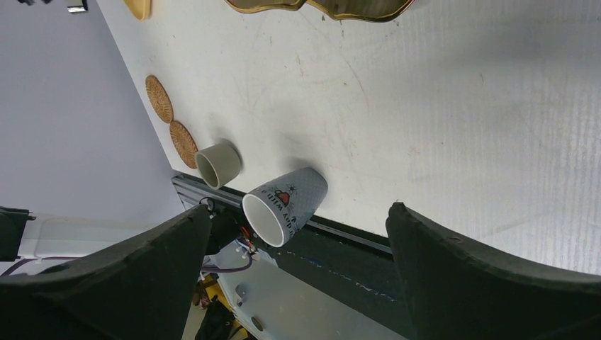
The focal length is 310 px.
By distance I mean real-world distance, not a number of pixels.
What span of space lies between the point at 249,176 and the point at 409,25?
34.4 cm

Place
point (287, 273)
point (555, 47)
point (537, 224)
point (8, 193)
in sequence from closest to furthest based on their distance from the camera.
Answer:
point (555, 47) → point (537, 224) → point (287, 273) → point (8, 193)

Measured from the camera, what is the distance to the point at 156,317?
9.4 centimetres

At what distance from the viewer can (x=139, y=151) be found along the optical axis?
76.7 cm

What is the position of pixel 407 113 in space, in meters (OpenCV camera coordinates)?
(0.089, -0.050, 0.257)

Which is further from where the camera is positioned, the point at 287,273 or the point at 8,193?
the point at 8,193

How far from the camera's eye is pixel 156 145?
0.79 m

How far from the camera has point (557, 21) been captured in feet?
0.56

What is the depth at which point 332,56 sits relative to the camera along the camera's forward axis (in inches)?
11.20

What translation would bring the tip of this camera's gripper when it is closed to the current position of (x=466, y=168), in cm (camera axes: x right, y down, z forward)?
(13.3, -2.1, 9.3)

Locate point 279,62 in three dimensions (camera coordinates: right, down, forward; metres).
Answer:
(-0.024, -0.121, 0.336)

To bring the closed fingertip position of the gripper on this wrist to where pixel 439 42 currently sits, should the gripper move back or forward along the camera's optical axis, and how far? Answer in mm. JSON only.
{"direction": "forward", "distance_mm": 66}

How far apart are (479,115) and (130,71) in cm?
71.5

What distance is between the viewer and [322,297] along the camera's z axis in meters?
0.52

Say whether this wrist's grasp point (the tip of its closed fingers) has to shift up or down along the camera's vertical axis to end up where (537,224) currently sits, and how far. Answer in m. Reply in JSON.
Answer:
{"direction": "down", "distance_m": 0.020}

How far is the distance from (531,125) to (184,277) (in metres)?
0.23

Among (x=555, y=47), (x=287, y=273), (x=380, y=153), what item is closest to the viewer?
(x=555, y=47)

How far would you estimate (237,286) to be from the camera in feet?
2.78

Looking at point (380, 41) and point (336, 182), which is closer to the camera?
point (380, 41)

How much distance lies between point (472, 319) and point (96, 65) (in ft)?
2.69

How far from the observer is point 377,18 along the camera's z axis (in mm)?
198

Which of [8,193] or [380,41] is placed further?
[8,193]

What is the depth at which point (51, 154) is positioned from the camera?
64.9cm

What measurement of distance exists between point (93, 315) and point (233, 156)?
0.43 meters

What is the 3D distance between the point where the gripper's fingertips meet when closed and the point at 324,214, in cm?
26.0

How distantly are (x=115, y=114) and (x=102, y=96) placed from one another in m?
0.05

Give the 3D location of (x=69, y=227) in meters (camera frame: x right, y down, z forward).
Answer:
(-0.341, 0.081, 0.447)
